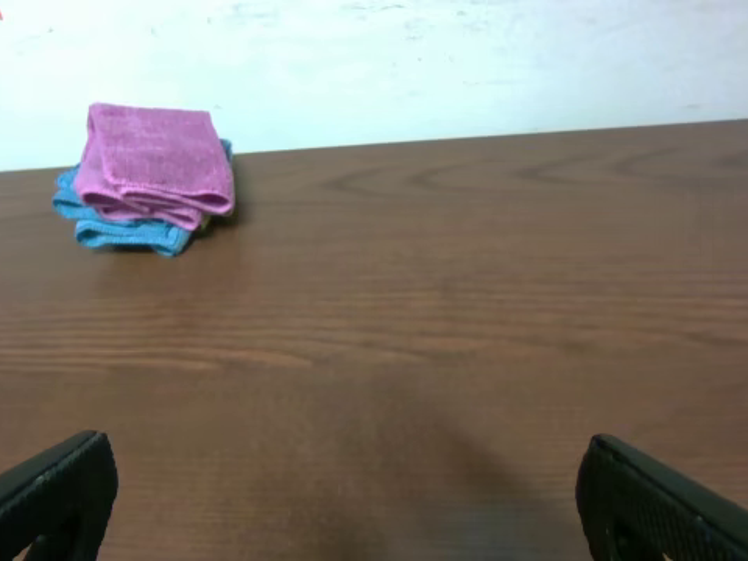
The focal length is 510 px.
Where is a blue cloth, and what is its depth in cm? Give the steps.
Pixel: (100, 232)
Edges: (57, 192), (163, 254)
Span in the image = √((163 - 57)² + (254 - 192)²) = 123 px
Real span ≈ 9.9 cm
Distance from the camera = focal length · real span / span in the image = 510 · 9.9 / 123 = 41.0 cm
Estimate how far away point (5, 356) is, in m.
0.358
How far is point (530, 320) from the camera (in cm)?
34.4
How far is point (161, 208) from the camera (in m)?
0.415
